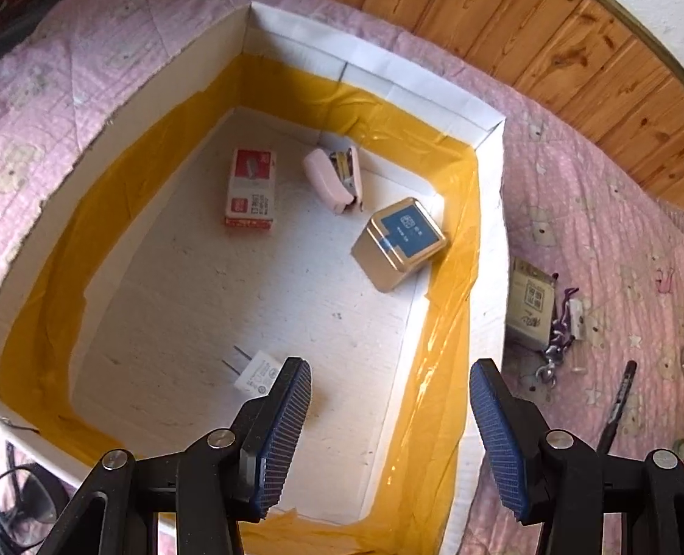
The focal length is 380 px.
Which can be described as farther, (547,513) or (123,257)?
(123,257)

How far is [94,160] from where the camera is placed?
0.511 feet

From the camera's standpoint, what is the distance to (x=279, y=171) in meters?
0.316

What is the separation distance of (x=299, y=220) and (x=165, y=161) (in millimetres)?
119

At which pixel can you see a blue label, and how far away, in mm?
(399, 243), 261 mm

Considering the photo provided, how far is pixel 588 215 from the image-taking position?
0.429 m

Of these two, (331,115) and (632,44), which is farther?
(632,44)

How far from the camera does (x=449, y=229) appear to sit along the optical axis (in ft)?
0.950

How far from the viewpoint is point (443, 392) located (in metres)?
0.196

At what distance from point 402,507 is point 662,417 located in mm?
414

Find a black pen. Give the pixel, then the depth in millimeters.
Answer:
(619, 404), 310 millimeters

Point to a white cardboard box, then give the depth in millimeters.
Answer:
(490,207), 224 millimeters

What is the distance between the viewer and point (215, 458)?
0.073m

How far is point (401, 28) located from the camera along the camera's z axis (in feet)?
1.560

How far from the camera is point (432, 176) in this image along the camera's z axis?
0.327 metres

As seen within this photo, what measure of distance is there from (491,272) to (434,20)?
1.542 feet

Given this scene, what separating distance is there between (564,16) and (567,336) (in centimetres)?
44.3

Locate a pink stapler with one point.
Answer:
(331, 173)

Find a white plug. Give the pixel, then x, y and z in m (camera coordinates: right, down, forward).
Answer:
(258, 375), at (-0.053, 0.061, 0.228)

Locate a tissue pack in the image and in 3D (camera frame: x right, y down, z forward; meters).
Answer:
(530,307), at (0.167, 0.028, 0.305)

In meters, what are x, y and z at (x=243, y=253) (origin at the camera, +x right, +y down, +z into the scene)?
(-0.075, -0.018, 0.279)

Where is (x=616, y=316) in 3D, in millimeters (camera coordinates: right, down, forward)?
(334, 51, 371)

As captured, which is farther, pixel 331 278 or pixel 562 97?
pixel 562 97
